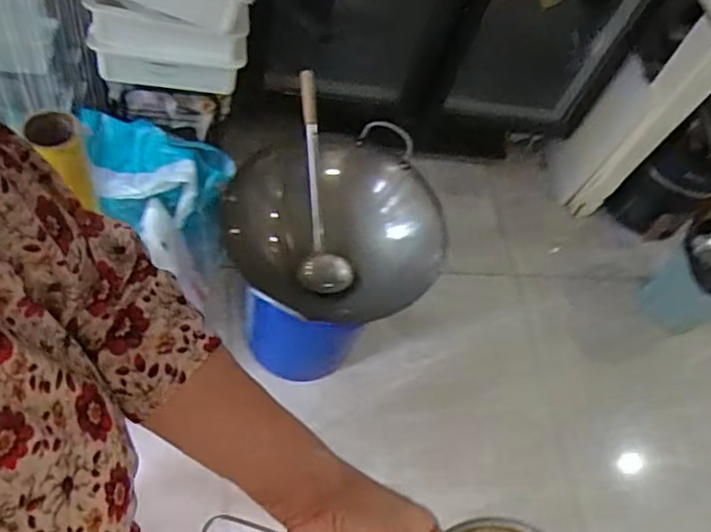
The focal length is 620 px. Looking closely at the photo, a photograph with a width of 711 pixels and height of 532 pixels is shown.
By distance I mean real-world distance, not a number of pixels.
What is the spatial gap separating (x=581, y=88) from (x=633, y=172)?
287mm

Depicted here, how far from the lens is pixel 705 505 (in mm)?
1458

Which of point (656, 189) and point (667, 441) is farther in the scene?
point (656, 189)

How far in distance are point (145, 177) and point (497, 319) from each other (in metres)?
0.983

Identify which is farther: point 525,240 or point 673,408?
point 525,240

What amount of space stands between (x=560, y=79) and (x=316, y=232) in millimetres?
1213

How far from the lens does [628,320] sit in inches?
69.75

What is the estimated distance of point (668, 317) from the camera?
177.3 cm

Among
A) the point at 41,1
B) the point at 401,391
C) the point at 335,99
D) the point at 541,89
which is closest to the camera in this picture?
the point at 41,1

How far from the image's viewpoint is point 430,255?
1120 millimetres

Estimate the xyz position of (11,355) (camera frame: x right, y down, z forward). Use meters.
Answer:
(-0.161, 0.042, 0.292)

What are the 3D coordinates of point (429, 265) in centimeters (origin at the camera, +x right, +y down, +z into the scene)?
(13.5, -0.1, 112.9)

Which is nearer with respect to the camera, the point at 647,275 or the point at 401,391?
the point at 401,391

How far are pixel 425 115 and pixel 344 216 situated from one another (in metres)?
0.753

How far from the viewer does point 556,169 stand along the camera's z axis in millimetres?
1866

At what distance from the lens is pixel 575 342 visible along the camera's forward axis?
5.647 ft

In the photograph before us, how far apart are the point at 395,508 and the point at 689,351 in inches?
63.22

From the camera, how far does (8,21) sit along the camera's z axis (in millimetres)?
991

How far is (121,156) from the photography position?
1.235 m

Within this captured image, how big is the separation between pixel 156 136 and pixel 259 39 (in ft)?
1.269

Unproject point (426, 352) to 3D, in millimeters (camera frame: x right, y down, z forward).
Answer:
(176, 214, 1533)

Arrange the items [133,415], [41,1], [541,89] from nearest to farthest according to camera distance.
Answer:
1. [133,415]
2. [41,1]
3. [541,89]

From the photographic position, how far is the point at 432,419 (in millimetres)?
1480
